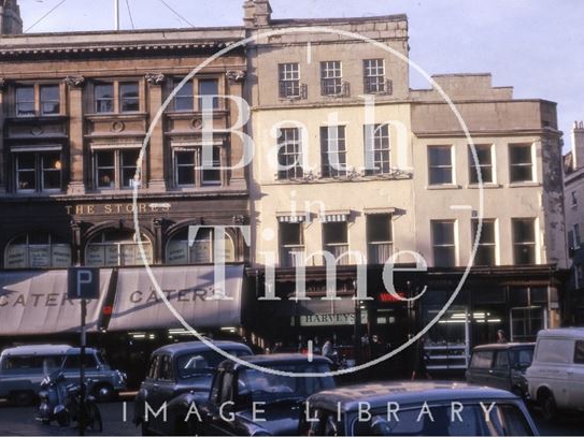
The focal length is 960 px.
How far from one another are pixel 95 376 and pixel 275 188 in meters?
10.2

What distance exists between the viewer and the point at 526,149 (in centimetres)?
3701

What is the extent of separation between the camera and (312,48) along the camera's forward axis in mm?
37648

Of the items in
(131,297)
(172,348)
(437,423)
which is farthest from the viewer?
(131,297)

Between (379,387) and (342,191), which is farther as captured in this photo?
(342,191)

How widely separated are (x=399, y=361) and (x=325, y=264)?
4.60 metres

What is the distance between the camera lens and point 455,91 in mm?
38523

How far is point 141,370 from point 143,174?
24.9 feet

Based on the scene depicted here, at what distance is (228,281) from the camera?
3595 cm

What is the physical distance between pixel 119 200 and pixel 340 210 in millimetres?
8576

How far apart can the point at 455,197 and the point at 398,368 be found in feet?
22.7

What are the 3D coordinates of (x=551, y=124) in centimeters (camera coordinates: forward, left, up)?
(3725, -1013, 370)

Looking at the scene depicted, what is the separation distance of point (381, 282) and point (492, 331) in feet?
15.2

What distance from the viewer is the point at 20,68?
3815 centimetres

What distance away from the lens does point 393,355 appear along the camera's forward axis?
118 ft

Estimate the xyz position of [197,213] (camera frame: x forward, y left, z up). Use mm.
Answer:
(37158, 3667, 209)

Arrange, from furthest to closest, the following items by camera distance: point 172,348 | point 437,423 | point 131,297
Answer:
point 131,297
point 172,348
point 437,423

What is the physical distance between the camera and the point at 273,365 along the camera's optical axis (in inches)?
502

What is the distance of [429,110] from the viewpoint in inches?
1452

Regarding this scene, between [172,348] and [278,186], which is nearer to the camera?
[172,348]

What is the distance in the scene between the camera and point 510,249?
3649 cm

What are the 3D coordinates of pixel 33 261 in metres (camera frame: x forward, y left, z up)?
(37.45, 10.05, -1.68)
